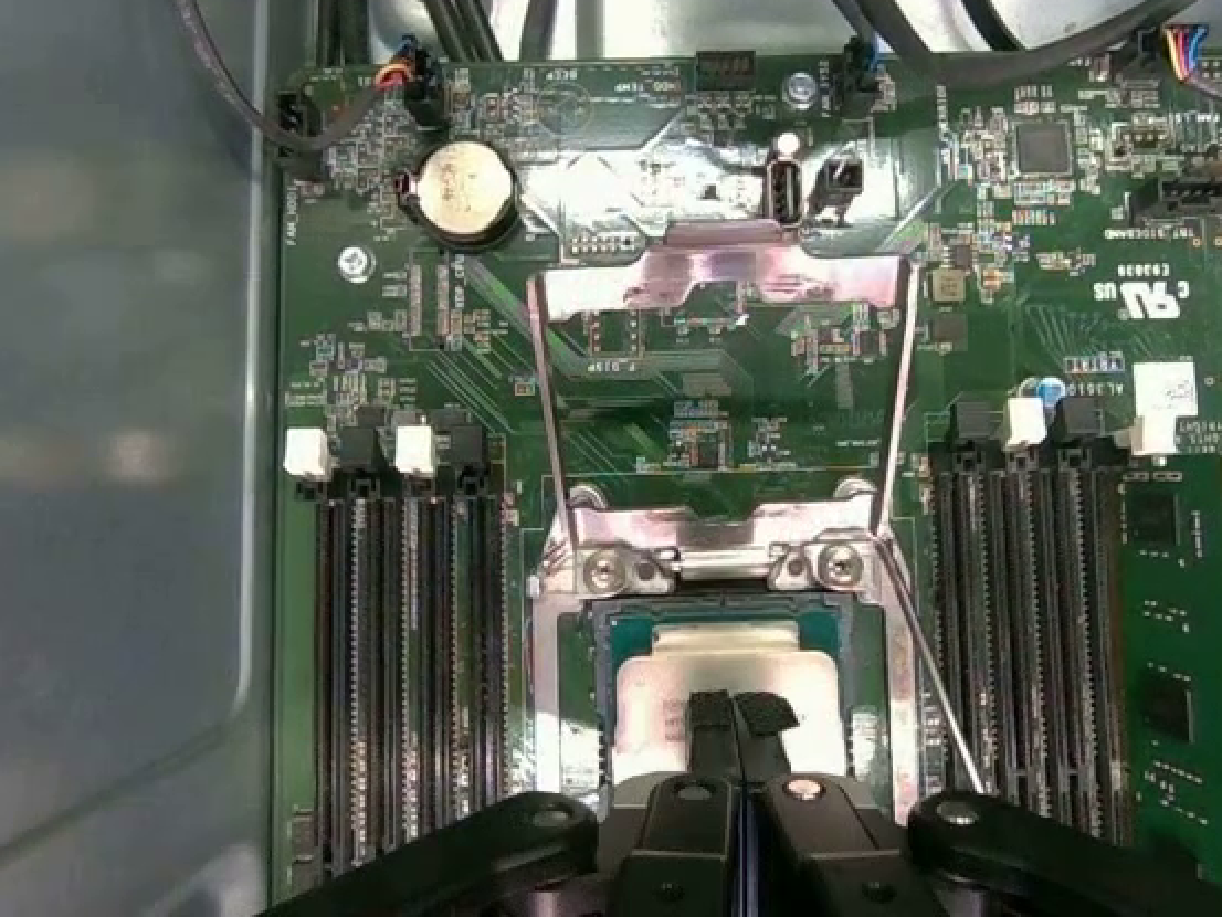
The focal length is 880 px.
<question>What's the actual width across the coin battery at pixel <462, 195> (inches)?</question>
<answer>Somewhere near 0.9 in.</answer>
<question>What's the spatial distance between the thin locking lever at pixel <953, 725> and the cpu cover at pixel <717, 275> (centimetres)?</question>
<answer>It comes to 10.1 cm.</answer>
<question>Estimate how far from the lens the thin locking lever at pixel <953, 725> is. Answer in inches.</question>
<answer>I'd say 6.8 in.</answer>
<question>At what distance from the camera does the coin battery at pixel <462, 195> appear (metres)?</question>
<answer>0.179 m from the camera.</answer>
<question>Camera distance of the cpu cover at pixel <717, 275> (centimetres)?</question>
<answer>I'd estimate 17.8 cm.</answer>
